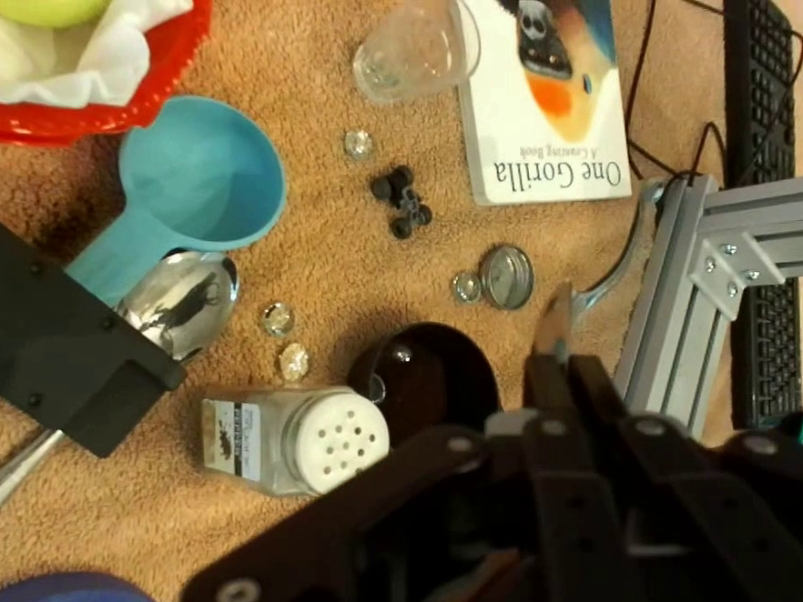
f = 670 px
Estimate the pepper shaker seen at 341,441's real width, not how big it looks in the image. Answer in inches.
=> 1.6in.
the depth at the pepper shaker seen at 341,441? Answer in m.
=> 0.252m.
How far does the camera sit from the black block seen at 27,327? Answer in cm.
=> 23.4cm.
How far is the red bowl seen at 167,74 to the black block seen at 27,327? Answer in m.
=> 0.113m.
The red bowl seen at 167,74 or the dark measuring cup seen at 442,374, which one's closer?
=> The red bowl.
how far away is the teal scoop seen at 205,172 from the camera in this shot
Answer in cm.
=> 32.1cm.
